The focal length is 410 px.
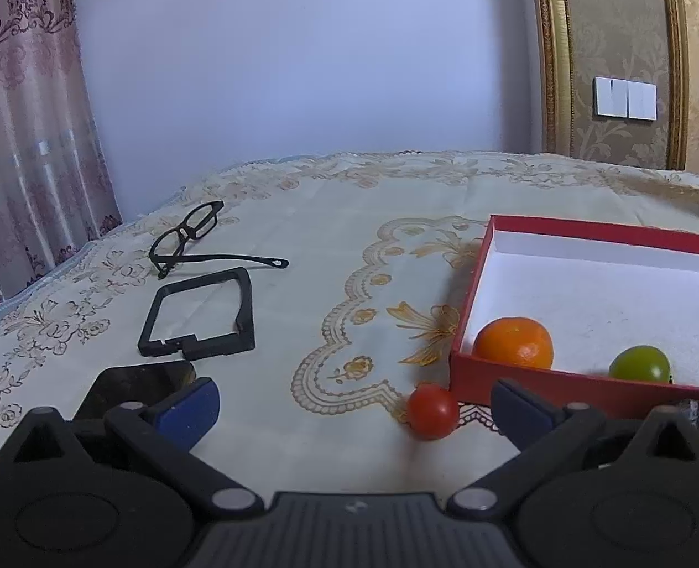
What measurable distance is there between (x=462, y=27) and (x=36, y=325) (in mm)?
998

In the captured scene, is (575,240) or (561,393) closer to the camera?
(561,393)

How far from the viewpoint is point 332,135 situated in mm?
988

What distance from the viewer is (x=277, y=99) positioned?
3.138 ft

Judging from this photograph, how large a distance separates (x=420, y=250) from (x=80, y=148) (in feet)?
3.85

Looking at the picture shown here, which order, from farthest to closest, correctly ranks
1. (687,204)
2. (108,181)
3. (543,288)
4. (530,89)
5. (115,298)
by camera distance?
(108,181) > (530,89) > (687,204) > (115,298) > (543,288)

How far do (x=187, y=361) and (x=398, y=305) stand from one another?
15.6 cm

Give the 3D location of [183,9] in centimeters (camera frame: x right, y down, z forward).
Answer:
(-44.4, -72.4, 85.0)

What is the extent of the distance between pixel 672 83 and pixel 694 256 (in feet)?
2.56

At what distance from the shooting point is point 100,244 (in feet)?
1.73

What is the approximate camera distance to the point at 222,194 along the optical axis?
62.9cm

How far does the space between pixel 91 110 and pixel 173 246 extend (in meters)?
0.95

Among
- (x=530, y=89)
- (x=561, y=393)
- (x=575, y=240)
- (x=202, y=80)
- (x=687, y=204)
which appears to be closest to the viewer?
(x=561, y=393)

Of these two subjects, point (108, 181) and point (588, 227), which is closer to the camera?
point (588, 227)

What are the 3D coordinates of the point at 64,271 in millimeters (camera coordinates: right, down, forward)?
(-384, -17, 461)

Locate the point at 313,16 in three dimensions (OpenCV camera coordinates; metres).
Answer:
(-0.089, -0.643, 0.842)

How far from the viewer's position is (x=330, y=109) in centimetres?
95.4

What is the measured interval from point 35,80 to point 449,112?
115.1 cm

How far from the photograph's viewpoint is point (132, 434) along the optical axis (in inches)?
3.02

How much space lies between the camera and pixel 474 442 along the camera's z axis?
0.622 feet

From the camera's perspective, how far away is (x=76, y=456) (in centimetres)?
6.3

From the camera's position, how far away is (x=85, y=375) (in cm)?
26.6

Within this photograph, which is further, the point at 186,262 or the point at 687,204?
the point at 687,204
